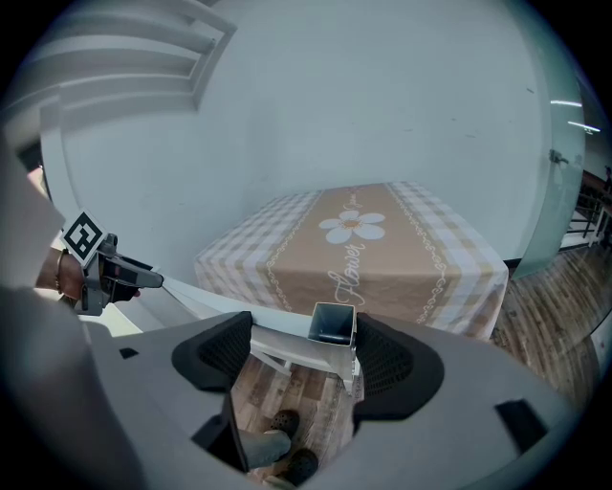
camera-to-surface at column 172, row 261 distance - 67 cm.
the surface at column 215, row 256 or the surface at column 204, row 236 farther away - The surface at column 204, row 236.
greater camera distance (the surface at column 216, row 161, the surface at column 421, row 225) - The surface at column 216, row 161.
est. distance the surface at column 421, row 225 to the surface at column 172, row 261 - 112 cm.
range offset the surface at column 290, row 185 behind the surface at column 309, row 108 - 26 cm.
